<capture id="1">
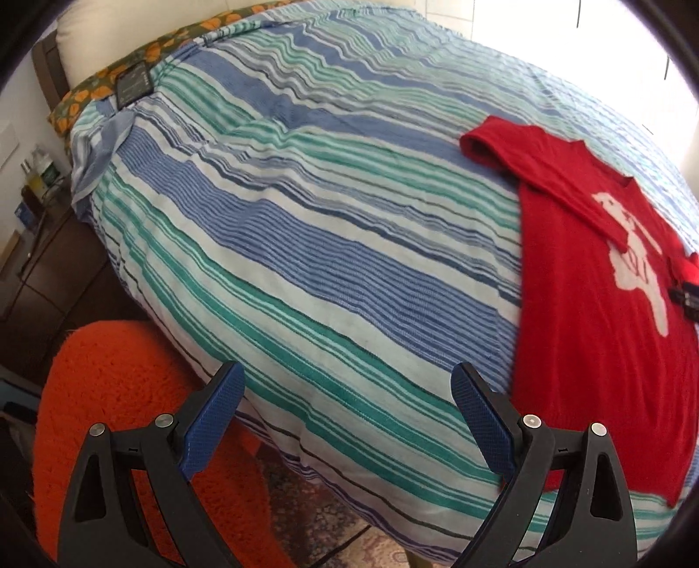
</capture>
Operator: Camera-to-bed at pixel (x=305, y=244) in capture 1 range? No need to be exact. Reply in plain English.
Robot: 17 centimetres or so.
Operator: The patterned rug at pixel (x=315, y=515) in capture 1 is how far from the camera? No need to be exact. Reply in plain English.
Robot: I'd say 41 centimetres.
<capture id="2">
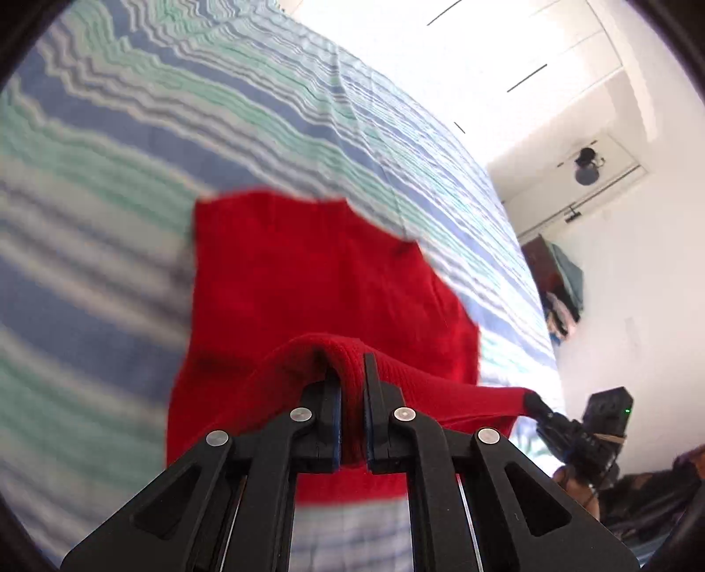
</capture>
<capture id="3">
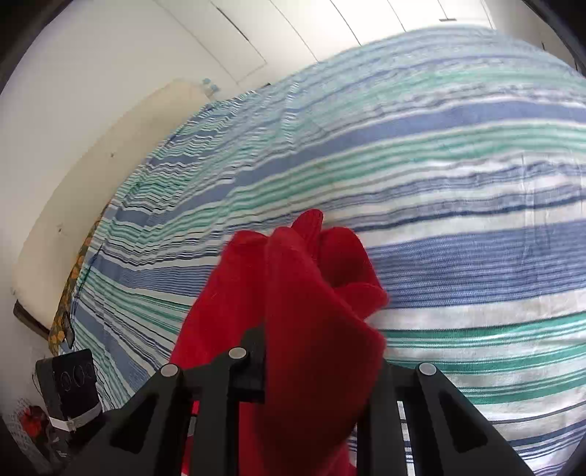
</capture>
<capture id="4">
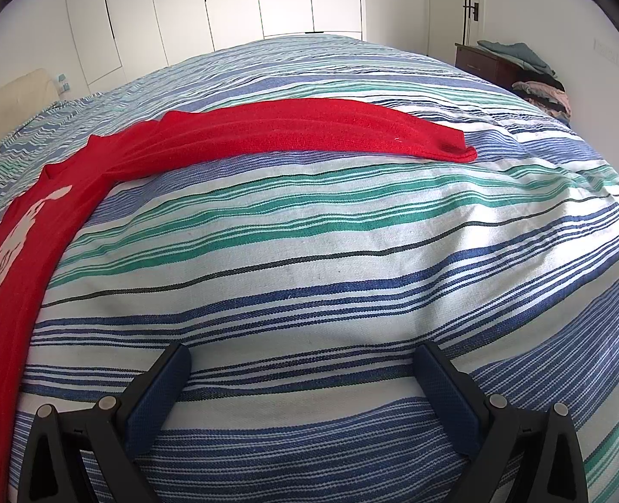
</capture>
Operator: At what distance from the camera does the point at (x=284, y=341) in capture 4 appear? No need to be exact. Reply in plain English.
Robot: About 9 centimetres from the camera.
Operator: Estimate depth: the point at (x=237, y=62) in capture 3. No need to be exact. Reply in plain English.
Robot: Around 146 centimetres.
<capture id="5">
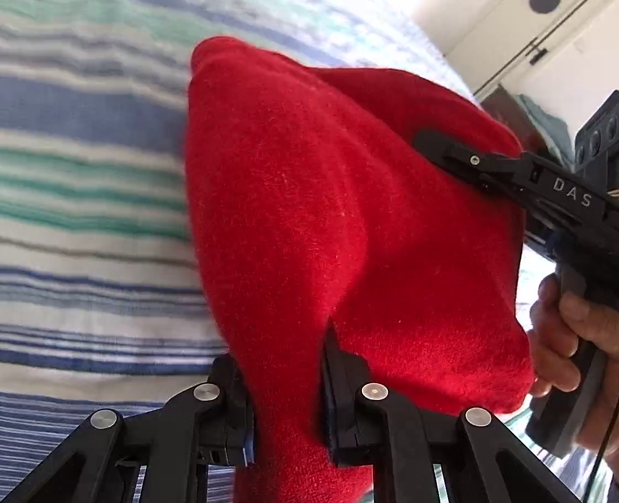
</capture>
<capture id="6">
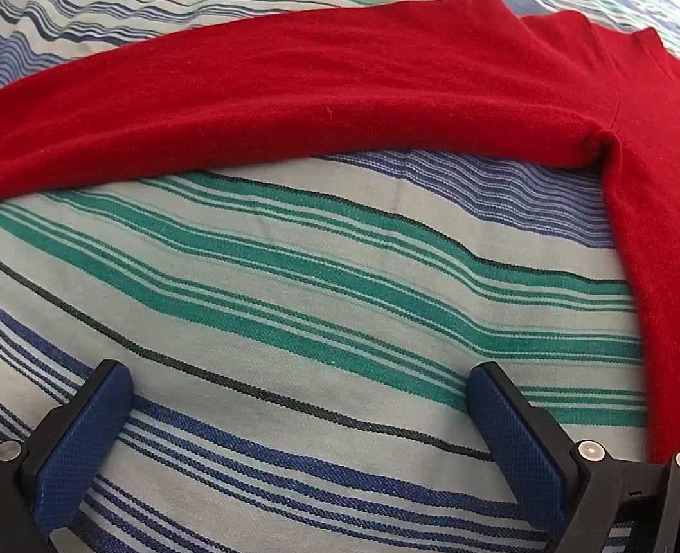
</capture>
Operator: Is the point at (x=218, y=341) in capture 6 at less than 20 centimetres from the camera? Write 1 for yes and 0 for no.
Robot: 1
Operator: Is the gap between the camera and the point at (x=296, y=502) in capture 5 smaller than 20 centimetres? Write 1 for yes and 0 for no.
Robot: 1
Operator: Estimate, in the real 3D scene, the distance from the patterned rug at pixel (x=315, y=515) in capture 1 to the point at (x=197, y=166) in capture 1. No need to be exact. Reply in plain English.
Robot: Looks like 63 centimetres.
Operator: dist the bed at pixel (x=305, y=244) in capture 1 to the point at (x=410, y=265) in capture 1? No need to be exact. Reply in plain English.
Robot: They're about 7 centimetres apart.
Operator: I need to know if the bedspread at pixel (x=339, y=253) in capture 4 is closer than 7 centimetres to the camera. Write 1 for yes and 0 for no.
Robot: 0
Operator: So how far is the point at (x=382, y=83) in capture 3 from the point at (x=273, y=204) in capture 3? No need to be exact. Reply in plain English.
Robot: Somewhere around 36 centimetres.
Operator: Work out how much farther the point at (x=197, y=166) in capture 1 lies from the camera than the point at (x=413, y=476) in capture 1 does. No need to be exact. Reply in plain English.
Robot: I'd say 14 centimetres.
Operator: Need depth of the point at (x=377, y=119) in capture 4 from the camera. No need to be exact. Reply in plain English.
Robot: Around 19 centimetres.
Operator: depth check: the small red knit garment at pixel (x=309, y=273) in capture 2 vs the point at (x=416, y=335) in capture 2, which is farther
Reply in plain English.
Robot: The point at (x=416, y=335) in capture 2 is further away.
